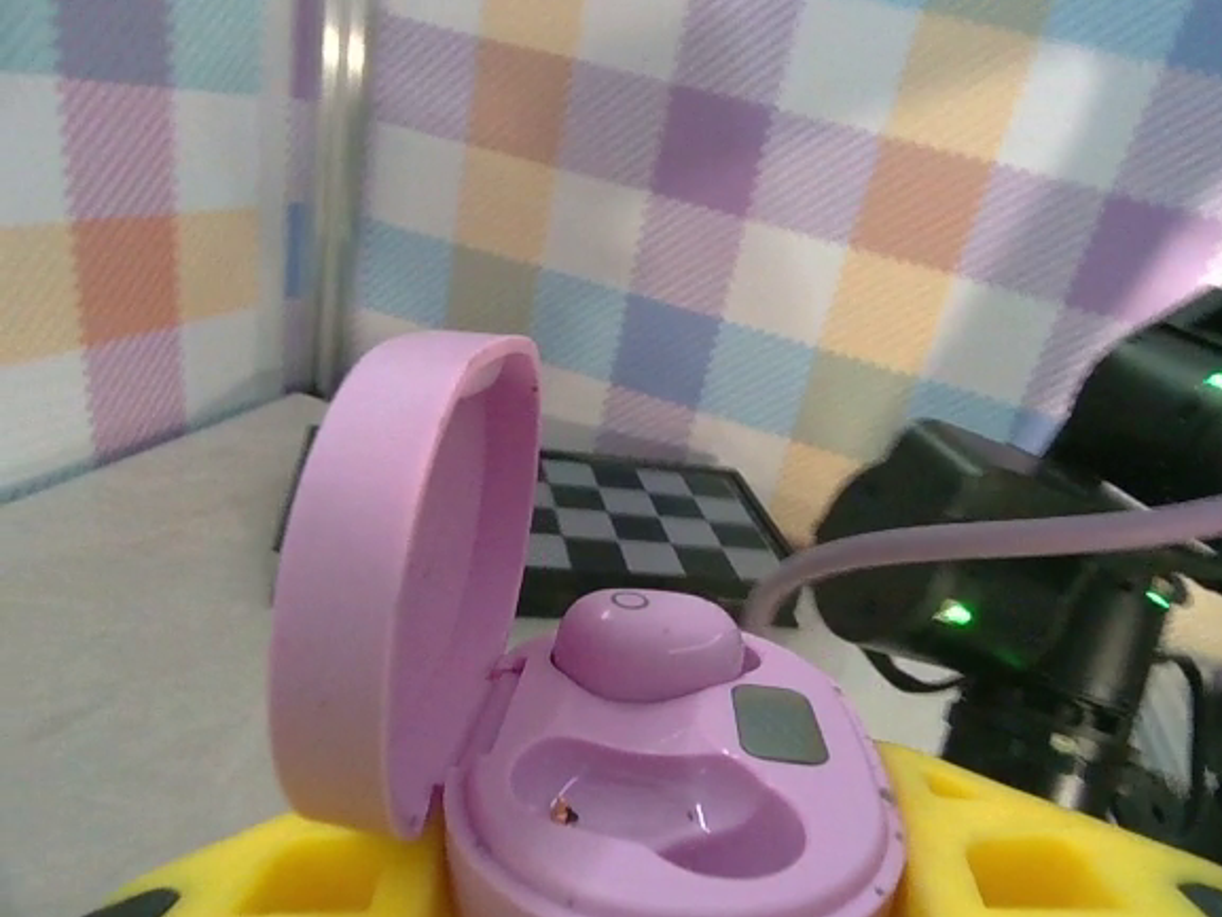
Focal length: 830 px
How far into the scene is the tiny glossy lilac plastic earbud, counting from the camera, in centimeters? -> 8.5
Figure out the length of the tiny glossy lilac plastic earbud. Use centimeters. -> 2.0
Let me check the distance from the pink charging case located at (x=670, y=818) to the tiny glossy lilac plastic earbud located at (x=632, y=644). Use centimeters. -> 2.0
